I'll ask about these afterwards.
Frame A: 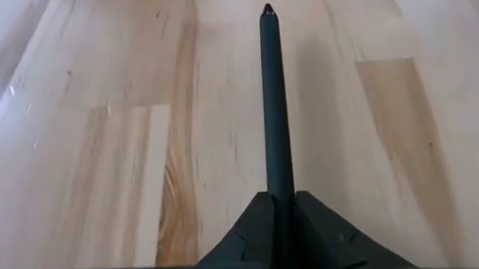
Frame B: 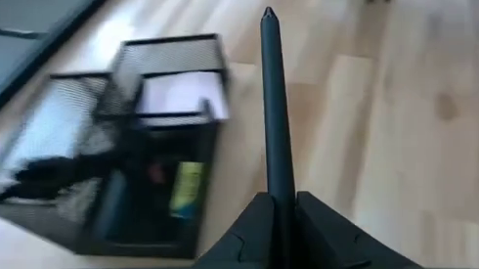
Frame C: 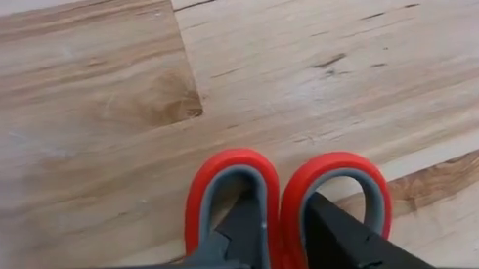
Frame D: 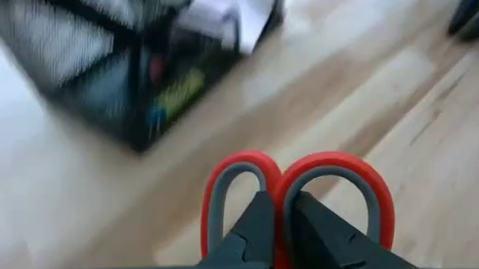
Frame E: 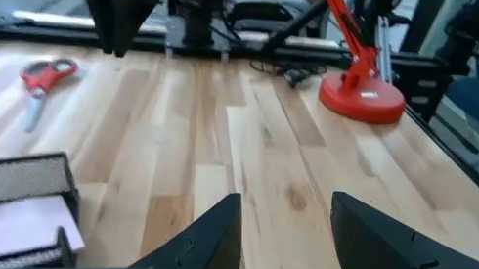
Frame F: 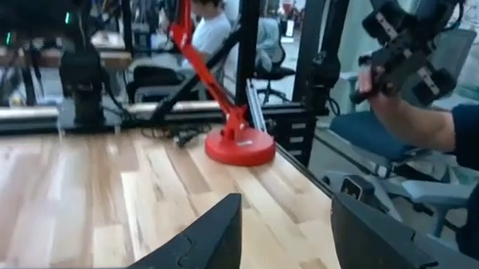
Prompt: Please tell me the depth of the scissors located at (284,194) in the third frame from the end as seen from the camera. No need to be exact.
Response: 10 centimeters

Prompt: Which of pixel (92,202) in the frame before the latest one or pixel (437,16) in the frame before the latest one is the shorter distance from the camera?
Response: pixel (92,202) in the frame before the latest one

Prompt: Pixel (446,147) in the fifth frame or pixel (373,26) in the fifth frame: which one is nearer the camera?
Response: pixel (446,147) in the fifth frame

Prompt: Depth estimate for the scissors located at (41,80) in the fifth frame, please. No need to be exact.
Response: 48 centimeters

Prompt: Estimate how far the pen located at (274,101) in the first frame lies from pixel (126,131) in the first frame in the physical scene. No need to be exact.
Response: 7 centimeters

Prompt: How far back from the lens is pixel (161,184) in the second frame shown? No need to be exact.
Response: 28 centimeters

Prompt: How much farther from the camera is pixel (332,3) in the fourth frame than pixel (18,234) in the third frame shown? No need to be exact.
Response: 23 centimeters

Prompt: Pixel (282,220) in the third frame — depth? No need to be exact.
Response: 10 centimeters

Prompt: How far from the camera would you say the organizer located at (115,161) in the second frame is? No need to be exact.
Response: 25 centimeters

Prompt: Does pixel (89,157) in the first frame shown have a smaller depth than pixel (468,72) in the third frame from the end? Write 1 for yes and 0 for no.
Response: 1

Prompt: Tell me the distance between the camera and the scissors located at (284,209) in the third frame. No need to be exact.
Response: 10 centimeters

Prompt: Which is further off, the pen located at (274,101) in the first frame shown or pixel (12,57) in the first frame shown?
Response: pixel (12,57) in the first frame shown

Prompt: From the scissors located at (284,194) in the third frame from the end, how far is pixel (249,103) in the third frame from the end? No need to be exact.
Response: 15 centimeters

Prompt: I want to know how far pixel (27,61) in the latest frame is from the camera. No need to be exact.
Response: 151 centimeters

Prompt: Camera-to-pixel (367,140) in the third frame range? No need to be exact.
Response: 12 centimeters

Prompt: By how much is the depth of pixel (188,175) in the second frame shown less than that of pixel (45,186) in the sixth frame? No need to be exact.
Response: 23 centimeters

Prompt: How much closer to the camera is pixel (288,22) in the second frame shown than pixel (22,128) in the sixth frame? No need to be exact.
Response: 28 centimeters

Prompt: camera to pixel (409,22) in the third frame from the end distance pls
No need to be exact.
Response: 31 centimeters

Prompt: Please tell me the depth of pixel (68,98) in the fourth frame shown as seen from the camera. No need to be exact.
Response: 24 centimeters

